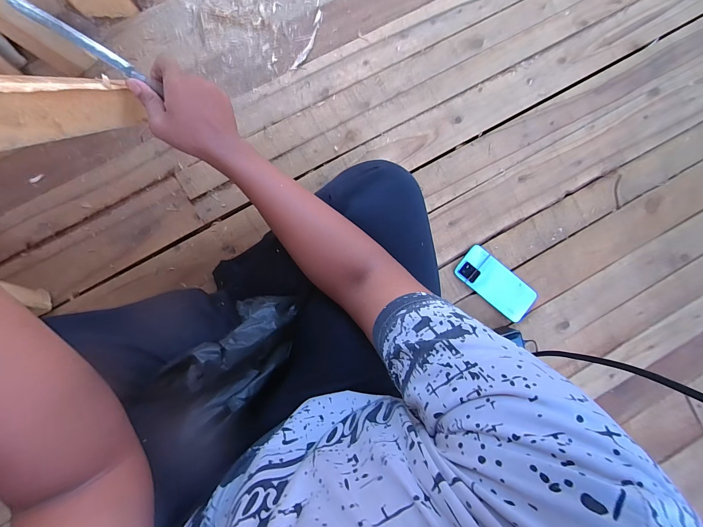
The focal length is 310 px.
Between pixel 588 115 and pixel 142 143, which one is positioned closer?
pixel 142 143

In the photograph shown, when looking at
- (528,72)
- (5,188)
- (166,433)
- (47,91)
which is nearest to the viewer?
(47,91)

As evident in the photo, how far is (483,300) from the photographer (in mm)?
618

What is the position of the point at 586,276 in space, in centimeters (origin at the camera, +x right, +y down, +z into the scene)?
(47.6, 2.6, 63.6)

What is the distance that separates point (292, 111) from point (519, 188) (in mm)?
468

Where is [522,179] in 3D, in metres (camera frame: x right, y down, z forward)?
(0.346, -0.170, 0.634)

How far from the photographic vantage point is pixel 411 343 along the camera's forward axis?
0.28m

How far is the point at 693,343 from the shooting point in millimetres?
660

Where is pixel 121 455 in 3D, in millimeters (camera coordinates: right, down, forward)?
(-212, 177, 290)

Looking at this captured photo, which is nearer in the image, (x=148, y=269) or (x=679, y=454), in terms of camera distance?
(x=148, y=269)

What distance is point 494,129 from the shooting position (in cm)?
61.8

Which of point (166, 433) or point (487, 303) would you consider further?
point (487, 303)

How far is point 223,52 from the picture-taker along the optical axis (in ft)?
1.86

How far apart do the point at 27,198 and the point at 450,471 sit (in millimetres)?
739

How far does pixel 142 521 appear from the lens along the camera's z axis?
28.4 centimetres

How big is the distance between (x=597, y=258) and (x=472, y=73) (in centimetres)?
44.5

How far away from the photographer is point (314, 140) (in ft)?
1.93

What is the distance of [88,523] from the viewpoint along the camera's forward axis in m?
0.26

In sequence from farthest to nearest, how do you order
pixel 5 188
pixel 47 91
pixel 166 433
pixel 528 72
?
pixel 528 72, pixel 5 188, pixel 166 433, pixel 47 91

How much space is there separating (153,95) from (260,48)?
0.913 ft

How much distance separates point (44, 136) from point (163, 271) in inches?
12.21

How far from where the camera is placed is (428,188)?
0.61 m

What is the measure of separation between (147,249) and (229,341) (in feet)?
1.01
